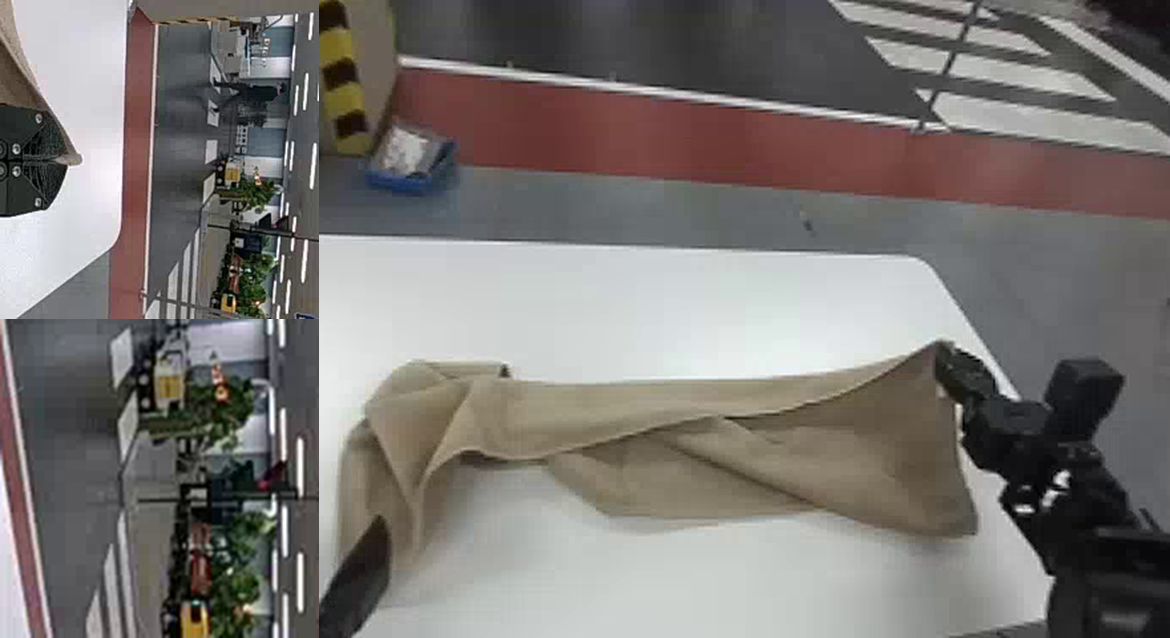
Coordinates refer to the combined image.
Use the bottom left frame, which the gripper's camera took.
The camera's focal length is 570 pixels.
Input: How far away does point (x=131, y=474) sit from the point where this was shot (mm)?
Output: Its depth is about 7277 mm.
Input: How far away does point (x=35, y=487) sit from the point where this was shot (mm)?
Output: Its depth is about 3554 mm.
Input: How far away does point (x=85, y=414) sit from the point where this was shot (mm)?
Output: Its depth is about 5049 mm.
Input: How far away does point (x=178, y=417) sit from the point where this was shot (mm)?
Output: Its depth is about 9111 mm.
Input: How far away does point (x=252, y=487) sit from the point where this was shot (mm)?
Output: Its depth is about 7016 mm.
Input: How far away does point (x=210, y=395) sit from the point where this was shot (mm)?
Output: Its depth is about 9781 mm.
